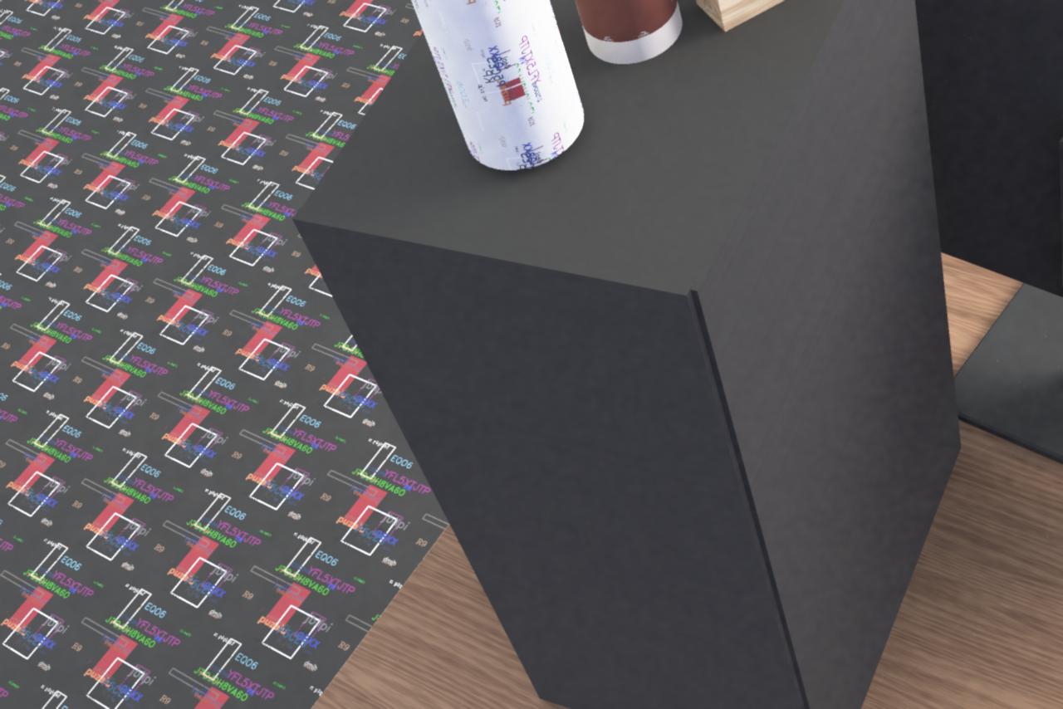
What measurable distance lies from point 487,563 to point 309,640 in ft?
3.470

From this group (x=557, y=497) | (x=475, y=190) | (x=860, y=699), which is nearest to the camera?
(x=475, y=190)

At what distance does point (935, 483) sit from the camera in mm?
1260

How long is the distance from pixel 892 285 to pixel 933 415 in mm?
189

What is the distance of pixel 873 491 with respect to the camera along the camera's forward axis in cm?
111.2

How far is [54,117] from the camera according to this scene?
9.642 feet

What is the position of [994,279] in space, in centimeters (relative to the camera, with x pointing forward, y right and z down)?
(140.6, 38.2, -6.2)

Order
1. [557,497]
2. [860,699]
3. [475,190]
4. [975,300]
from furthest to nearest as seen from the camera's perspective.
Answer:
[975,300]
[860,699]
[557,497]
[475,190]

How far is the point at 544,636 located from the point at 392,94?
423mm

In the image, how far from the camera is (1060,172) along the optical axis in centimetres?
112.6

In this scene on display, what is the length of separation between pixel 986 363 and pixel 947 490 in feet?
0.385

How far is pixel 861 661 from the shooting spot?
46.10 inches

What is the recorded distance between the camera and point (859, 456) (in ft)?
3.502

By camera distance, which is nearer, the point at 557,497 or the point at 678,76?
the point at 678,76

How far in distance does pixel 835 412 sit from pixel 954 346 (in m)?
0.406

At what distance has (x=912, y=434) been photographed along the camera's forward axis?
1.172 metres

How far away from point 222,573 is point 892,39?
1.470m

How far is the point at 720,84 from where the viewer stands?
2.824ft

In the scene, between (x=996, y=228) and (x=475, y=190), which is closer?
(x=475, y=190)

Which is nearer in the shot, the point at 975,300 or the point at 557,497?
the point at 557,497

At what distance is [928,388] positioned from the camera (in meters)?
1.188

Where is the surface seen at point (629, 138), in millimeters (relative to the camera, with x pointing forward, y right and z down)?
(853, 49, -108)

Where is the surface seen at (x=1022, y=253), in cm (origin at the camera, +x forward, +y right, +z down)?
(125.9, 36.3, -7.5)
